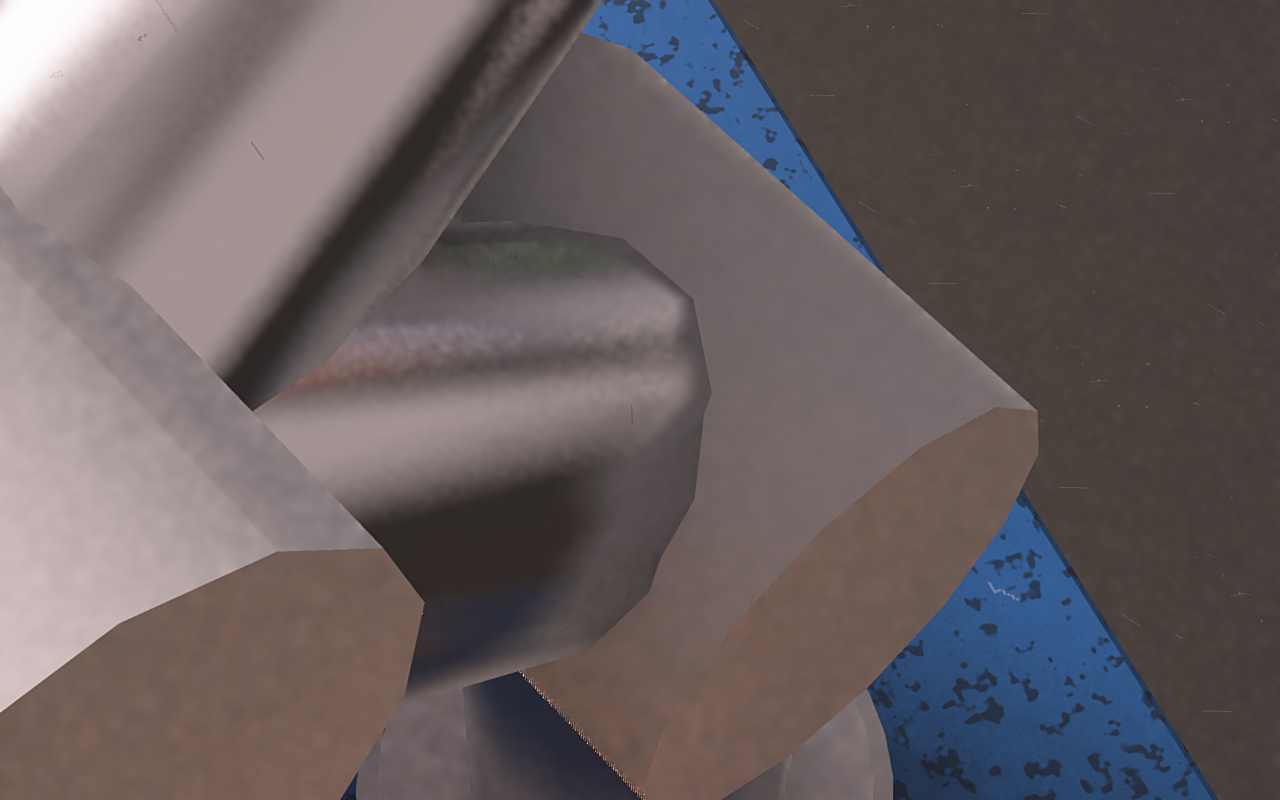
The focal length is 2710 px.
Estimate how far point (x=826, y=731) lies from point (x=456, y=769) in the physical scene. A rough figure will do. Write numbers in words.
seven centimetres
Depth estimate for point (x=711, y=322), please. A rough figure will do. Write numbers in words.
thirty-four centimetres
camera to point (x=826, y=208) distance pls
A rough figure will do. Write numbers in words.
fifty-nine centimetres
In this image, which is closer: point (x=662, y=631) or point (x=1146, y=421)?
point (x=662, y=631)
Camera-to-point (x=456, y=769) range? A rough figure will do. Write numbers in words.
forty-eight centimetres
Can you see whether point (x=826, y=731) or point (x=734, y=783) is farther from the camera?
point (x=826, y=731)
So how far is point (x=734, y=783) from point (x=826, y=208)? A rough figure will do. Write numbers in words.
twenty-three centimetres
